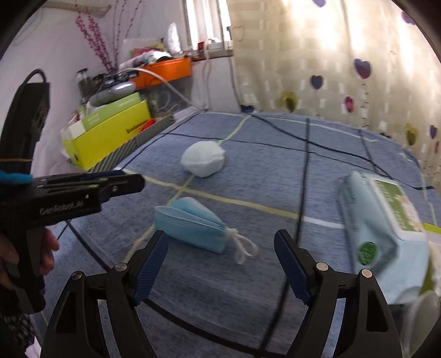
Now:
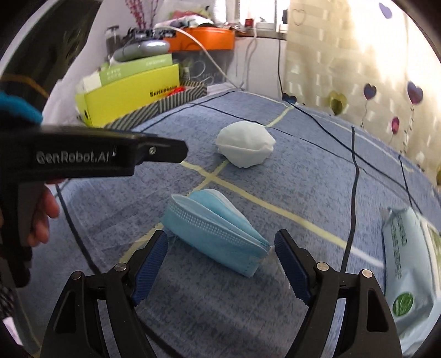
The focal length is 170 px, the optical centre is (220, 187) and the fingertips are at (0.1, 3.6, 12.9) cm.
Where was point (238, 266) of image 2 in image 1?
[208, 245]
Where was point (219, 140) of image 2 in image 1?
[184, 161]
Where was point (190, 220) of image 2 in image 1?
[171, 221]
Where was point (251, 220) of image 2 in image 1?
[214, 212]
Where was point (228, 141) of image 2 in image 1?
[190, 160]
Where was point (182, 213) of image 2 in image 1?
[164, 217]
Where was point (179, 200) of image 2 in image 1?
[161, 209]
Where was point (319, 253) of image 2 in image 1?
[272, 226]
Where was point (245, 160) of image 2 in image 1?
[204, 170]
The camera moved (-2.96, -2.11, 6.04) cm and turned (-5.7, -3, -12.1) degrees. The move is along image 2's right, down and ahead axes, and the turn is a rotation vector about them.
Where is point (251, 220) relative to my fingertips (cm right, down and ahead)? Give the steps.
In image 1: (214, 212)
Lens distortion: small
Corrected for the turn = (214, 212) rotated by (5.7, 3, 12.1) degrees = (220, 194)
Parallax in x = 220 − 251 = -31 px
Pixels from centre = 220 − 220 = 0 px
Depth = (focal length × move right − pixels from centre × move ahead) ÷ parallax = (170 × (-2.96) − 0 × 6.04) ÷ (-31) = (-503.2 − 0) ÷ (-31) = -503.2 ÷ (-31) = 16.2 cm
Right of the camera ≈ 3.1 cm
Down from the camera ≈ 3.2 cm
From the fingertips = (right, down, depth) − fingertips = (3.1, 3.2, 16.2) − (0.1, 3.6, 12.9) = (3.0, -0.4, 3.3) cm
Between the fingers? no
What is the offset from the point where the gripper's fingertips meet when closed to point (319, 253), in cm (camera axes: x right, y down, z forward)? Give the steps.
In image 1: (272, 226)
Lens distortion: too large to triangulate
Depth by eye ≈ 12.6 cm
Right of the camera ≈ 9.0 cm
Down from the camera ≈ 6.0 cm
From the fingertips = (right, down, depth) − fingertips = (9.0, 6.0, 12.6) − (0.1, 3.6, 12.9) = (8.9, 2.4, -0.3) cm
Between the fingers? no
